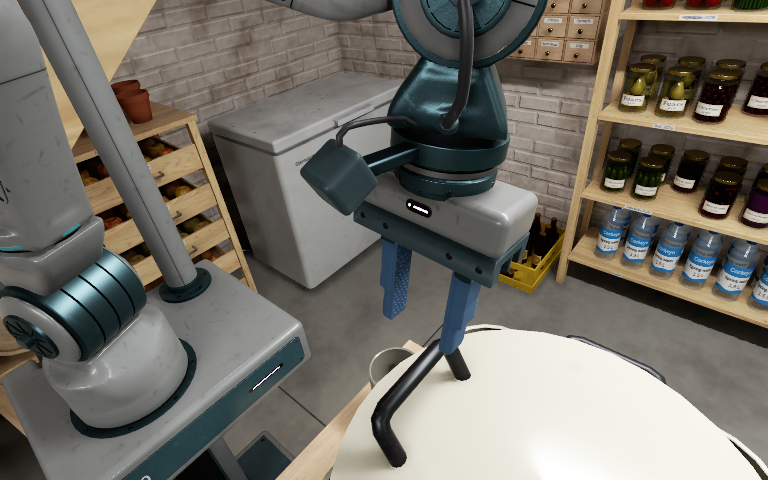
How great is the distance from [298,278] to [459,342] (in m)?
1.926

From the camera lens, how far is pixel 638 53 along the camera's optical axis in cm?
164.9

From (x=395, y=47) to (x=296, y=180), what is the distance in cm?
109.6

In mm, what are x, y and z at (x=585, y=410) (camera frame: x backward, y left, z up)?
(-358, -173, -146)

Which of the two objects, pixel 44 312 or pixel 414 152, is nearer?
pixel 414 152

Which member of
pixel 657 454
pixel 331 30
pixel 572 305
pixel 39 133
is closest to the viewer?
pixel 657 454

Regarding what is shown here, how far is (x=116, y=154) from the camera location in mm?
581

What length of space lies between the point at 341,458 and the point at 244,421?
57.37 inches

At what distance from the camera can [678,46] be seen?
1.554 metres

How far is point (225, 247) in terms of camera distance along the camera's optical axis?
2482mm

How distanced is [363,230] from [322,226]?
323mm

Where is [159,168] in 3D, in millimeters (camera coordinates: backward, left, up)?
(-1523, 820, 261)

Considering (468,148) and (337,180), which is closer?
(337,180)

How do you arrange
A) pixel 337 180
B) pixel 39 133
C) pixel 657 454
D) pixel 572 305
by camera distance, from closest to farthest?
pixel 337 180, pixel 657 454, pixel 39 133, pixel 572 305

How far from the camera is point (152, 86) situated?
6.233ft

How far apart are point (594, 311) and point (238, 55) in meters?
2.161

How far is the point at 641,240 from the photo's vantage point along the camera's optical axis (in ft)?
5.752

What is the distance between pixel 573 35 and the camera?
1.608 meters

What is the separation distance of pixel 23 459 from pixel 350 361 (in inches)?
50.31

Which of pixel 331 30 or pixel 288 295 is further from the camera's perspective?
pixel 331 30

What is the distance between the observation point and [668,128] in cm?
144.4

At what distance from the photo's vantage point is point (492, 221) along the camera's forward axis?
225mm

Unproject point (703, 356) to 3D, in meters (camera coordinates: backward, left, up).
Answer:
(-1.671, -1.281, -0.467)
